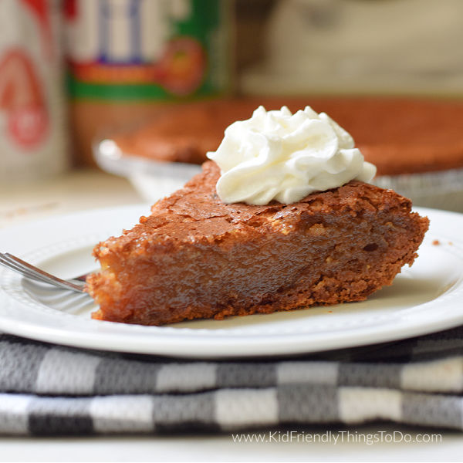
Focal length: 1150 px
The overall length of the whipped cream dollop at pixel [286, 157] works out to 5.0 cm.
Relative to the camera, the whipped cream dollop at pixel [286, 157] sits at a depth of 38.4 cm.
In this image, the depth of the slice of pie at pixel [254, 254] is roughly 36.2 cm.
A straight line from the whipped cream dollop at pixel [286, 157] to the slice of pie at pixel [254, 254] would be 4.0 cm long.
